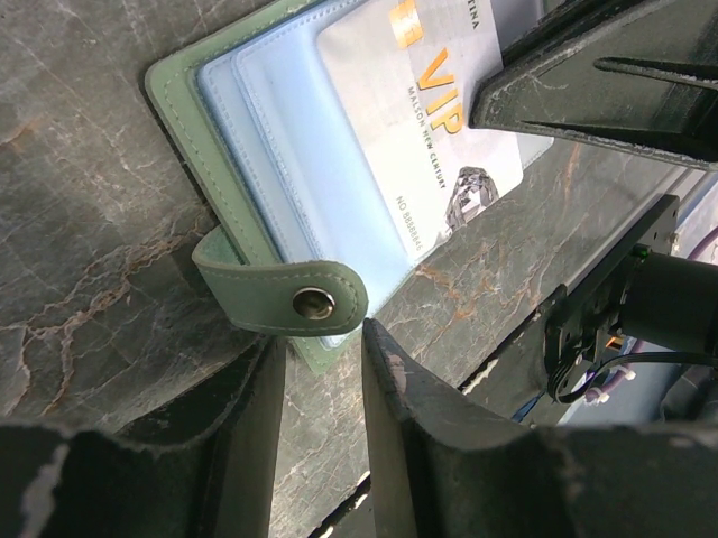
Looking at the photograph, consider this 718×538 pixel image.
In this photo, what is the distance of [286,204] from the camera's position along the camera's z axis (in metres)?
0.130

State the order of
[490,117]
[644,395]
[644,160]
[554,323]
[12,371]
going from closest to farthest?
[12,371] < [490,117] < [554,323] < [644,160] < [644,395]

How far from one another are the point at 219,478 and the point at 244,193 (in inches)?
3.10

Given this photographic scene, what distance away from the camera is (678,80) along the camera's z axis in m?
0.149

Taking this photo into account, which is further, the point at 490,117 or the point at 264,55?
the point at 490,117

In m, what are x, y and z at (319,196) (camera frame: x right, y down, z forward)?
(-0.011, -0.020, 0.136)

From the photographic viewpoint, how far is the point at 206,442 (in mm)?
61

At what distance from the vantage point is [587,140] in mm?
162

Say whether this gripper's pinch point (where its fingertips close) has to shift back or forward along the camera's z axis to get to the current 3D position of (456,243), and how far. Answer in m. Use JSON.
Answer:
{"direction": "forward", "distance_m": 0.062}

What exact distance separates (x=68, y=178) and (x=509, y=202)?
0.619ft

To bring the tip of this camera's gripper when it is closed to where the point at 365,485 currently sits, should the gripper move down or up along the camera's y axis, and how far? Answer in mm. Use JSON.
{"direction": "down", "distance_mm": 76}

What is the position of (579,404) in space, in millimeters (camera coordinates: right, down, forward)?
(172, 106, 391)

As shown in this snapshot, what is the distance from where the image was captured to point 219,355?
0.453 feet

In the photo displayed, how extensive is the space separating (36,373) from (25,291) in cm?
2.0

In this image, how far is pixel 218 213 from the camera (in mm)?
123

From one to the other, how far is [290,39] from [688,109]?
0.424 feet

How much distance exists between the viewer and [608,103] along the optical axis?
15.8 centimetres

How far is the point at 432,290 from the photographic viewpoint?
20.6cm

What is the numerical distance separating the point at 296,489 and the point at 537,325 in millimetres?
178

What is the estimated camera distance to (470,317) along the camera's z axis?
235 millimetres

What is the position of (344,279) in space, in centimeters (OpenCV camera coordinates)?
(-0.3, 0.2, 10.4)

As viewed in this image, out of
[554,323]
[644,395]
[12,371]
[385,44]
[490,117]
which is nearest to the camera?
[12,371]

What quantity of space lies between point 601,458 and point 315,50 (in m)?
0.116

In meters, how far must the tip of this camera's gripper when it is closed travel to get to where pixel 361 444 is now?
0.076

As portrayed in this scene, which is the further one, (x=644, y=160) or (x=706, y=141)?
(x=644, y=160)

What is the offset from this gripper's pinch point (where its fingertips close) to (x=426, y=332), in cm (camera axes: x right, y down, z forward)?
(4.1, 0.8, 6.3)
